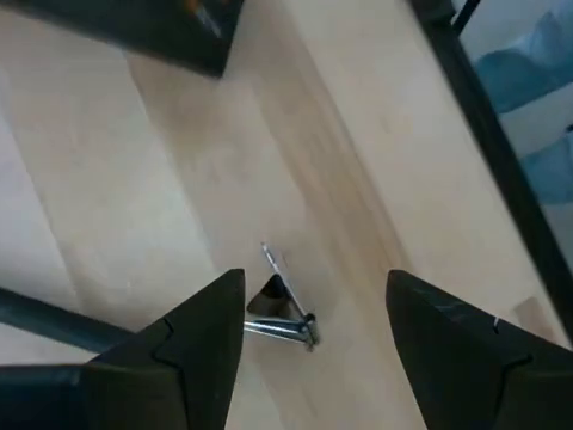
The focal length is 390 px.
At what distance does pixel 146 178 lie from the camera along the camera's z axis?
14.3cm

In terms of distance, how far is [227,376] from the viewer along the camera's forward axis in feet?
0.274

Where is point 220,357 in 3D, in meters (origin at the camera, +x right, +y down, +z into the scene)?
(-0.013, 0.029, 0.077)

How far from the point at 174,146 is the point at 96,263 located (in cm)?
5.1

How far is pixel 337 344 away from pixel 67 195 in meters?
0.115

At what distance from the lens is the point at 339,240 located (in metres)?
0.161

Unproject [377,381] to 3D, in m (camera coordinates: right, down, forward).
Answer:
(0.037, 0.067, 0.156)

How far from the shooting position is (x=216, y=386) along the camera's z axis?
76 mm

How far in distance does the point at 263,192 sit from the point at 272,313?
0.047 m

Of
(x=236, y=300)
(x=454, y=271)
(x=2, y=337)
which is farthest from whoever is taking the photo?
(x=454, y=271)

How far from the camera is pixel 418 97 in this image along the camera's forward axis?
0.609ft

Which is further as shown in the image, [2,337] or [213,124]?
[213,124]

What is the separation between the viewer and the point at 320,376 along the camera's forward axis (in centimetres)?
14.9

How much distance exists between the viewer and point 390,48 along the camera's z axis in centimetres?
18.6

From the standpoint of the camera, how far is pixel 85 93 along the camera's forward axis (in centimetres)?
14.2

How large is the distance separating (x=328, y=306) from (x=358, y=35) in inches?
4.93

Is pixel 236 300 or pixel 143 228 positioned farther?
pixel 143 228
